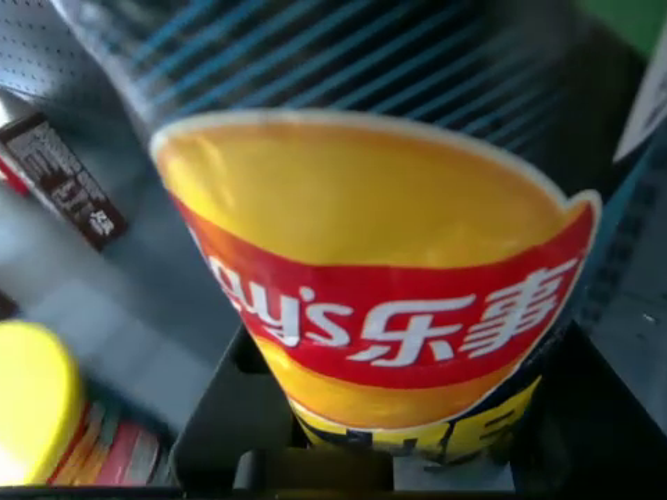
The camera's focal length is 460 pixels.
1. Is it pixel (4, 57) or pixel (0, 472) that's farther from the camera?
pixel (4, 57)
2. Is it pixel (102, 445) or pixel (134, 303) that's farther from the camera?
pixel (134, 303)
3. Is it pixel (121, 432) or pixel (100, 340) that's farther from the camera?
pixel (100, 340)
4. Camera-to-pixel (56, 367) range? (Unit: millimetres)
154
5. What's the as-the-crow-flies distance from pixel (121, 432) to pixel (102, 445)? (Unit: millimetres)
9
6. Tell me how far it is between pixel (134, 303) and pixel (100, 340). (Unit: millimetres)
46
7. Length of the straight line joining pixel (4, 57) and pixel (0, 472)? (Unit: millimetres)
683
